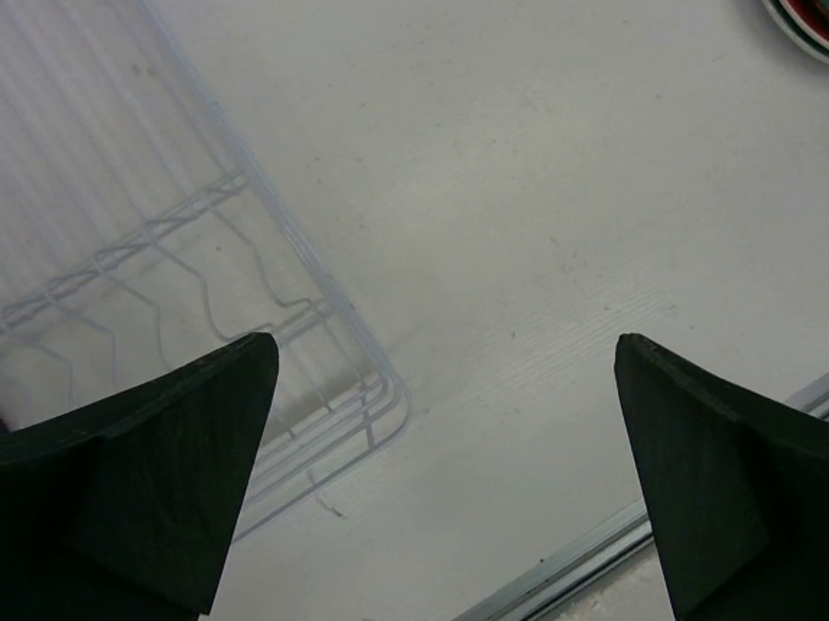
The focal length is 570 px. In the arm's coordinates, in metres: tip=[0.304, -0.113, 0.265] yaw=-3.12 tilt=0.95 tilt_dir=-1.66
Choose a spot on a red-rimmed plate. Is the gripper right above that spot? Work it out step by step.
Red-rimmed plate: at (810, 20)
Where the gripper would land: (404, 323)
Error right in the picture ≈ 0.303 m
Error up in the picture ≈ 0.226 m
Picture right, in the arm's axes = (cos(yaw), sin(yaw)) = (cos(-3.12), sin(-3.12)) = (-1.000, -0.022)
Picture up, in the arm's axes = (-sin(yaw), cos(yaw)) = (0.022, -1.000)
Move = error right × picture right + error up × picture up = 0.303 × (-1.000, -0.022) + 0.226 × (0.022, -1.000) = (-0.298, -0.233) m
Target = tip + move = (0.304, -0.113) + (-0.298, -0.233) = (0.006, -0.346) m
Length of the move = √((-0.298)² + (-0.233)²) = 0.378 m
Lined up (within 0.02 m)? 0.378 ≥ 0.02, so no
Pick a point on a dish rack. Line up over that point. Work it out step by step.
Dish rack: at (152, 249)
Where the gripper would land: (404, 323)
Error right in the picture ≈ -0.175 m
Error up in the picture ≈ 0.053 m
Picture right, in the arm's axes = (cos(yaw), sin(yaw)) = (cos(-3.12), sin(-3.12)) = (-1.000, -0.022)
Picture up, in the arm's axes = (-sin(yaw), cos(yaw)) = (0.022, -1.000)
Move = error right × picture right + error up × picture up = -0.175 × (-1.000, -0.022) + 0.053 × (0.022, -1.000) = (0.176, -0.049) m
Target = tip + move = (0.304, -0.113) + (0.176, -0.049) = (0.480, -0.162) m
Length of the move = √(0.176² + (-0.049)²) = 0.183 m
Lined up already (within 0.02 m)? 0.183 ≥ 0.02, so no
